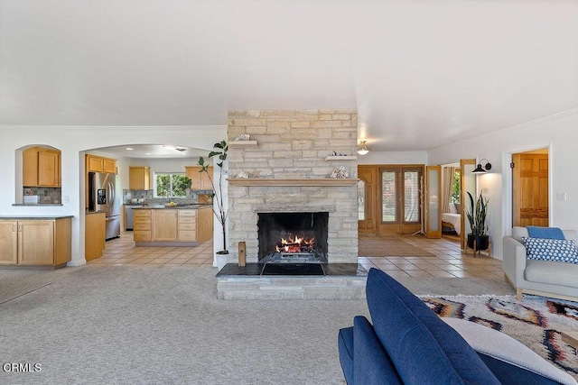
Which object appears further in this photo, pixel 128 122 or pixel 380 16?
pixel 128 122

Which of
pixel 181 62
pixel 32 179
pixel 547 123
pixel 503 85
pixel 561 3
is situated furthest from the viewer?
pixel 32 179

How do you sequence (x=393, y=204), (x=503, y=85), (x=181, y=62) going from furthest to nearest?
(x=393, y=204)
(x=503, y=85)
(x=181, y=62)

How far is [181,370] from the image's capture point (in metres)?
2.02

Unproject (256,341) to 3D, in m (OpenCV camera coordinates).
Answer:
(-0.27, 1.22, 2.41)

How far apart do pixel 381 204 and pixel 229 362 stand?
23.1 feet

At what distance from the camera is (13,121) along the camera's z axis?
15.0 feet

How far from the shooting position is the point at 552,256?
330 centimetres

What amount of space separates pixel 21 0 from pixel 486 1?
2.70 metres

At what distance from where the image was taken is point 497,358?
142cm

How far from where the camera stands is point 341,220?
3898 millimetres

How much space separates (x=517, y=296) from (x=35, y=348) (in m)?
4.67

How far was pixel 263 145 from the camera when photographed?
3.94 meters

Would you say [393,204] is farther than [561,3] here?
Yes

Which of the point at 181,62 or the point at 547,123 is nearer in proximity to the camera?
the point at 181,62

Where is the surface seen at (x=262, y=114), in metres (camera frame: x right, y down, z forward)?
(-0.36, -1.05, 3.94)

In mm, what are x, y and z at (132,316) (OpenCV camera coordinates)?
(-1543, 1218, 2904)

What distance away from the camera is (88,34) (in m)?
2.07

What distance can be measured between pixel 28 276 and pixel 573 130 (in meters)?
7.89

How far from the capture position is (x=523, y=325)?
267 cm

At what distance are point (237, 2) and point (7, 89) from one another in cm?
310

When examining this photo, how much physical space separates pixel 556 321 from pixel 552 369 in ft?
6.41

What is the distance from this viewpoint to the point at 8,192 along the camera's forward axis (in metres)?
4.98
